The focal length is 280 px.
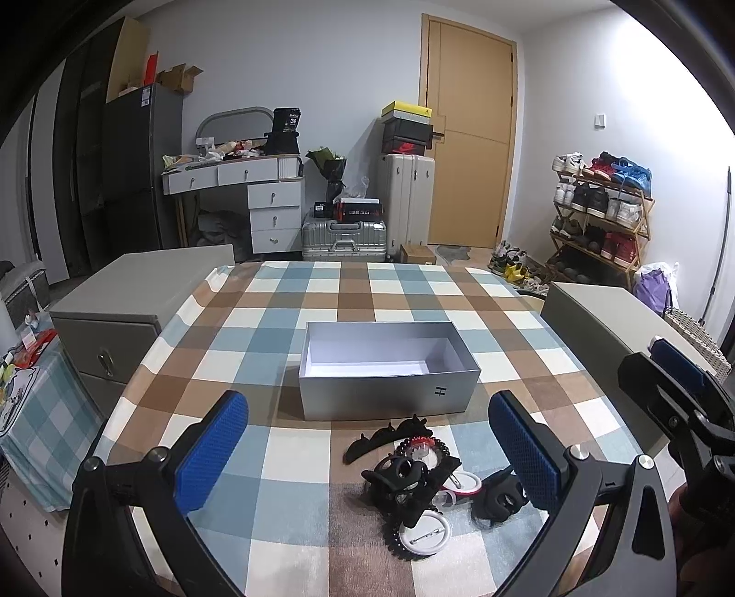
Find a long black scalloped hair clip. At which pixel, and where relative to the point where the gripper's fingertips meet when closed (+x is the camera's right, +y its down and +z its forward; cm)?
(388, 434), offset (2.1, 8.4, 13.1)

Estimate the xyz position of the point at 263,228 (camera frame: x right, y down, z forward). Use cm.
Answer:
(-67.1, -54.4, 166.9)

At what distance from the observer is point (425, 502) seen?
18.2 cm

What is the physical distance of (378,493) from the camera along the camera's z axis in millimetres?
198

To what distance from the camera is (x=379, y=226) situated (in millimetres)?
1522

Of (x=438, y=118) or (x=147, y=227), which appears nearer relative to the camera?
(x=147, y=227)

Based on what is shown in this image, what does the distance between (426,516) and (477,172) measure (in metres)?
2.500

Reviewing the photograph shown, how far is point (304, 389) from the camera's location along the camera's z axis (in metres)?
0.259

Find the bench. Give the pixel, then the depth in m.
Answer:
(285,294), 0.529 m

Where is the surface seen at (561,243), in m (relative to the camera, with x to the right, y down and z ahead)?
(1.331, -0.488, 1.579)

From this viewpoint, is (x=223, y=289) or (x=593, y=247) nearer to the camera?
(x=223, y=289)

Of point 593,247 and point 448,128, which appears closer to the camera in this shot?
point 593,247

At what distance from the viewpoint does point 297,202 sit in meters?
1.618

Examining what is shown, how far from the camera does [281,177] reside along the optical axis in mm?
1527

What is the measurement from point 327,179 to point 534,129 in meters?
1.797

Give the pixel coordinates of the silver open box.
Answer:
(388, 372)

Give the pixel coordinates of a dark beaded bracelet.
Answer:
[425, 448]

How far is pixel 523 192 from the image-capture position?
2.048 metres

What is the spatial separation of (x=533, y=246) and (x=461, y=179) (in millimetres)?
828

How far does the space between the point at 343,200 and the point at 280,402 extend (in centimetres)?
136.2

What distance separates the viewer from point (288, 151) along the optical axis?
59.16 inches
